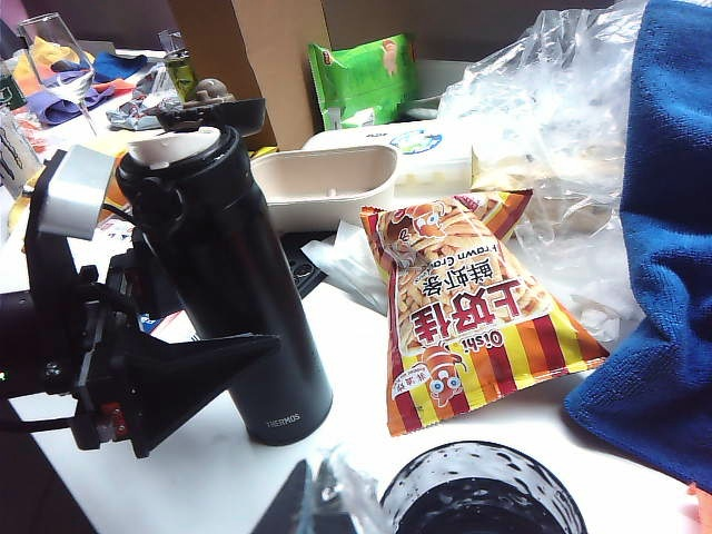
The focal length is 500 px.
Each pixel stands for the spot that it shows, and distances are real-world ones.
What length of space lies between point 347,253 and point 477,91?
8.66 inches

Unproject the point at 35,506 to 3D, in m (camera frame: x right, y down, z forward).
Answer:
(-0.690, 0.509, 1.063)

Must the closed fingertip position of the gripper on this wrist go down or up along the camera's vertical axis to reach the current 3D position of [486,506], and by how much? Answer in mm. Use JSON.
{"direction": "down", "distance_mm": 69}

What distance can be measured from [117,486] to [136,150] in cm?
23.7

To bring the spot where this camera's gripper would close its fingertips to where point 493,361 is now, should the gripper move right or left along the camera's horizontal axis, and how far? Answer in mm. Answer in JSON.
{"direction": "right", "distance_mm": 91}

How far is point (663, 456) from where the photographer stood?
0.279 meters

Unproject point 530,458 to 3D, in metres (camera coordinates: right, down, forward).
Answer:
(0.065, 0.075, 0.197)

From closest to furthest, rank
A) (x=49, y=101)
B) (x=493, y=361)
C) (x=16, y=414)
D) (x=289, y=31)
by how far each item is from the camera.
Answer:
(x=493, y=361), (x=16, y=414), (x=289, y=31), (x=49, y=101)

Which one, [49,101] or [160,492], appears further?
[49,101]

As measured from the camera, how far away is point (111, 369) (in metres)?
0.231

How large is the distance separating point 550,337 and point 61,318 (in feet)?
0.896

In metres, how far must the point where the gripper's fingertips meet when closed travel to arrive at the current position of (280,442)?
0.258

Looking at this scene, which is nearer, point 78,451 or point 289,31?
point 78,451

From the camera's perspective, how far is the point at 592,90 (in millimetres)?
457

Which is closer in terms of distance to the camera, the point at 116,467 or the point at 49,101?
the point at 116,467

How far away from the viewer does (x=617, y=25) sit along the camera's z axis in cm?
36.2

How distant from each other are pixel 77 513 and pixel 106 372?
0.550 feet

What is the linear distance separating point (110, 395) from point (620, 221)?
310mm

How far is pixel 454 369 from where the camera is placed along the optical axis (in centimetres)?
32.2

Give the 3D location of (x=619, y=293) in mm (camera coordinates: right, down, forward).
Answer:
(181, 20, 359)

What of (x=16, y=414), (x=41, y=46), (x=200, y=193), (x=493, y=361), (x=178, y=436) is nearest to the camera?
(x=200, y=193)

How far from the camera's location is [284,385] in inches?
12.20

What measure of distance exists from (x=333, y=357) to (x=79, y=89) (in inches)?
24.62

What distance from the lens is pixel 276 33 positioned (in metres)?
0.588

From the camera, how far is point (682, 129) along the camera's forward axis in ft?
0.954

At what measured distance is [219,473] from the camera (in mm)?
332

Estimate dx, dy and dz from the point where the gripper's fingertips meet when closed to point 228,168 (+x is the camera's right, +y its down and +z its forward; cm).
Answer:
(-5.3, -8.2, 13.9)
